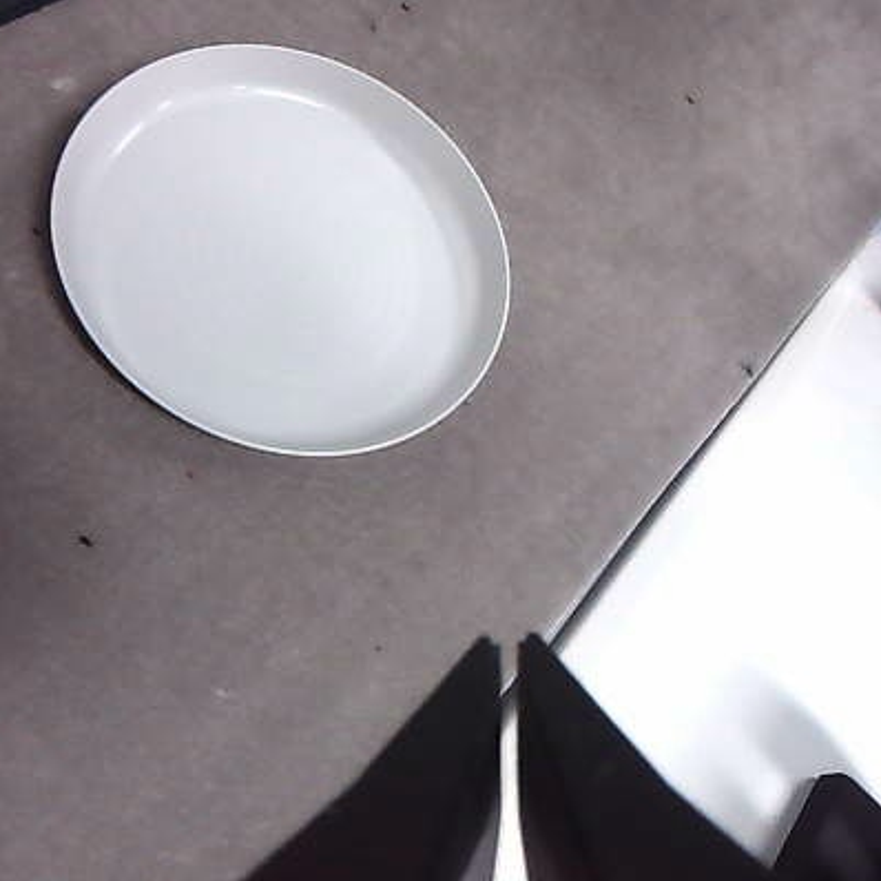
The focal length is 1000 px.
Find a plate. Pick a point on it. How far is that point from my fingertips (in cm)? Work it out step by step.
Where the fingertips would meet: at (518, 665), depth ≈ 12.3 cm
Plate: at (277, 249), depth ≈ 42.3 cm
Ahead = object depth - fingertip depth = 42.3 - 12.3 = 30.0 cm
Right of the fingertips ≈ -9.9 cm
Down from the fingertips ≈ -10.3 cm
Straight-line distance = √(ahead² + right² + down²) = √(30.0² + (-9.9)² + (-10.3)²) = 33.2 cm
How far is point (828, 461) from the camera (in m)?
0.516
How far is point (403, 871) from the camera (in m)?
0.074
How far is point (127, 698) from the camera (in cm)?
34.7
